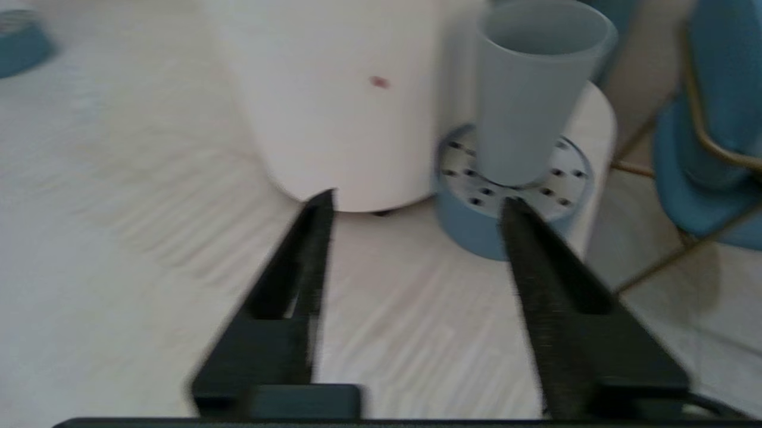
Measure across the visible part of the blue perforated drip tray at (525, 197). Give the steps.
True span ≈ 10.8 cm
Opposite edges: (436, 186), (582, 204)
Span in pixels = √((582 - 436)² + (204 - 186)²) = 147 px
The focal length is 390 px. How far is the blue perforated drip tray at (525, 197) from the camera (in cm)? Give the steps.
Depth = focal length × true span / span in pixels = 390 × 10.8 / 147 = 28.7 cm
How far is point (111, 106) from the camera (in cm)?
50.5
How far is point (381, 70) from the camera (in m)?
0.236
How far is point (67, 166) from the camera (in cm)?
42.9
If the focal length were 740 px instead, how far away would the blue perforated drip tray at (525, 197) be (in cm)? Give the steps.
Depth = focal length × true span / span in pixels = 740 × 10.8 / 147 = 54.4 cm
